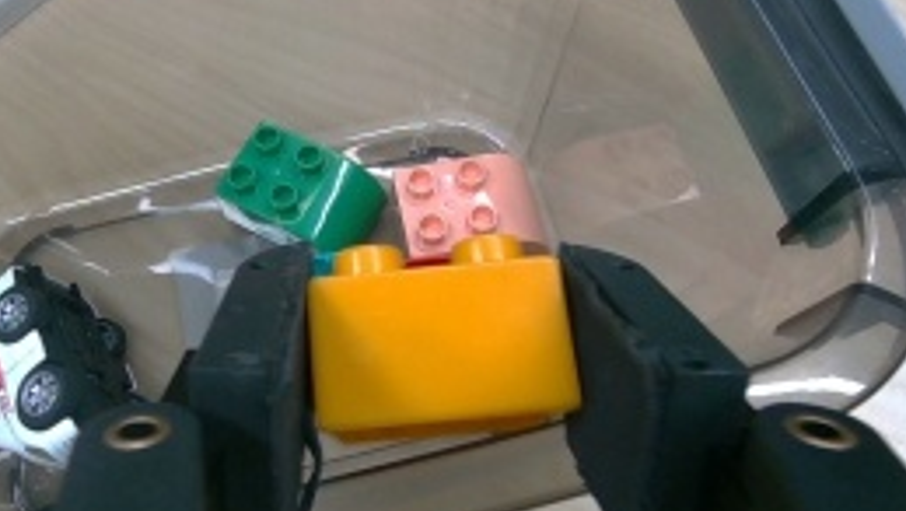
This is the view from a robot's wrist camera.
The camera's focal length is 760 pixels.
width of the green brick @ (x=288, y=187) ... 3 cm.
length estimate for the green brick @ (x=288, y=187) ... 5 cm.
more distant of the green brick @ (x=288, y=187) / the orange brick @ (x=435, y=344) ... The green brick.
nearer of the pink brick @ (x=459, y=208) and the white toy car ... The white toy car.
